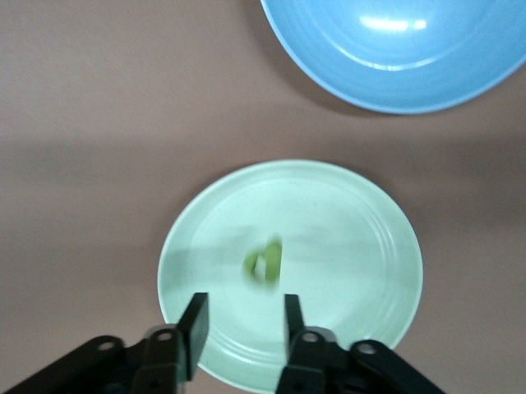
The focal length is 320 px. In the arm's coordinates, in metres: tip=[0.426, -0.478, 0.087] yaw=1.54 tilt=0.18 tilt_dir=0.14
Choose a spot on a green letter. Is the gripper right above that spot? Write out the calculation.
Green letter: pixel (265, 263)
Going straight down, the gripper lands at: (248, 250)
Gap right in the picture ≈ 0.012 m
Gap up in the picture ≈ -0.012 m
Picture right, in the arm's axes = (cos(yaw), sin(yaw)) = (cos(1.54), sin(1.54)) = (0.031, 1.000)
Picture up, in the arm's axes = (-sin(yaw), cos(yaw)) = (-1.000, 0.031)
Move = gap right * picture right + gap up * picture up = 0.012 * (0.031, 1.000) + (-0.012) * (-1.000, 0.031) = (0.012, 0.012) m
New position = tip + move = (0.426, -0.478) + (0.012, 0.012) = (0.438, -0.466) m
Length of the move = sqrt(0.012^2 + 0.012^2) = 0.017 m
Lined up (within 0.02 m)? 0.017 < 0.02, so yes
